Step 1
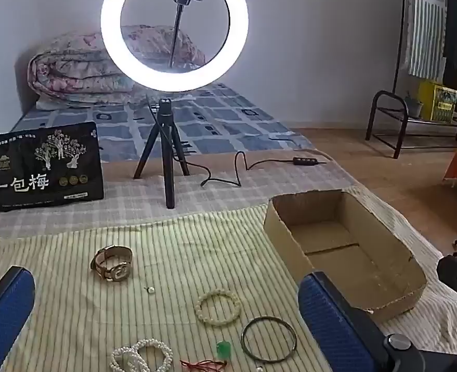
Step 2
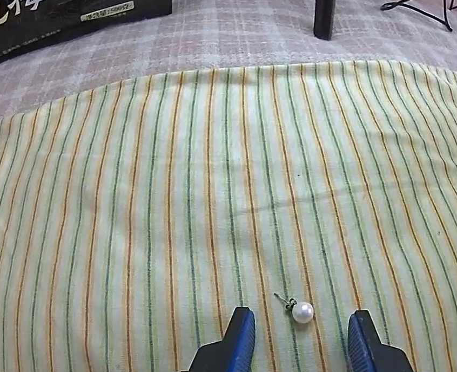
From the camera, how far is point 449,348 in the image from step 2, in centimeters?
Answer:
10.5 cm
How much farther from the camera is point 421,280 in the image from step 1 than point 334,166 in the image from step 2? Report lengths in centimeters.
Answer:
23.5 cm
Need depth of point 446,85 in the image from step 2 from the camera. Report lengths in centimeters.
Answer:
20.0 cm
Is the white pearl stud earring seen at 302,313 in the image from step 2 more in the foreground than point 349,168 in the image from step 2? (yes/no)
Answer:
yes
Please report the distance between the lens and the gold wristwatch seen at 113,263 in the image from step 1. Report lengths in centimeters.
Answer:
44.1 cm
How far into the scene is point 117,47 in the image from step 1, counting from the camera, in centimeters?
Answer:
48.3 cm
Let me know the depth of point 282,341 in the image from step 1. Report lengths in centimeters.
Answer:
36.1 cm
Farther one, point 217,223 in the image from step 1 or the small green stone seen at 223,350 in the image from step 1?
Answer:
point 217,223 in the image from step 1
